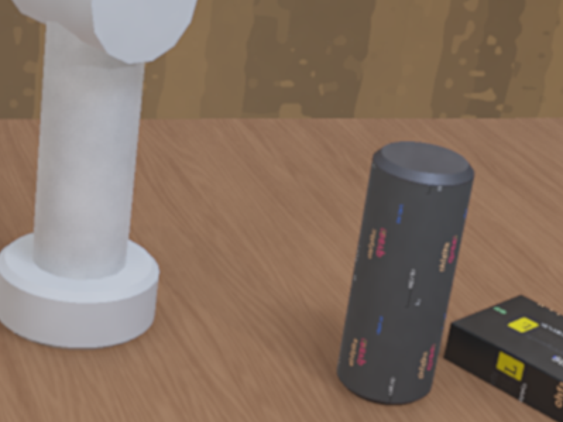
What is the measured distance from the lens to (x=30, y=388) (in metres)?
0.683

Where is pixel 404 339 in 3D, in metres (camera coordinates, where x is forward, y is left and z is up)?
(0.691, -0.064, -0.067)

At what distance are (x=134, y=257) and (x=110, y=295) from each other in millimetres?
47

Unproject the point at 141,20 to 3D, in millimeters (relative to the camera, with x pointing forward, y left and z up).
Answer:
(666, 69, 94)

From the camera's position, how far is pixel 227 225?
90.2cm

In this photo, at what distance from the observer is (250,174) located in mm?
992

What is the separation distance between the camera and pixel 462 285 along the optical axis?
862mm

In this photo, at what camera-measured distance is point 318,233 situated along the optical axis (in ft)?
2.981

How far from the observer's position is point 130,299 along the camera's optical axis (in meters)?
0.722

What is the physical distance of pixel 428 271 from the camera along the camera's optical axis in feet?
2.221

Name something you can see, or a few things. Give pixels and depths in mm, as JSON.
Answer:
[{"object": "can", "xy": [404, 271], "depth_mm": 676}, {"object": "box", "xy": [543, 359], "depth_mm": 729}]

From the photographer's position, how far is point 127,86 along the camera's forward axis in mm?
690
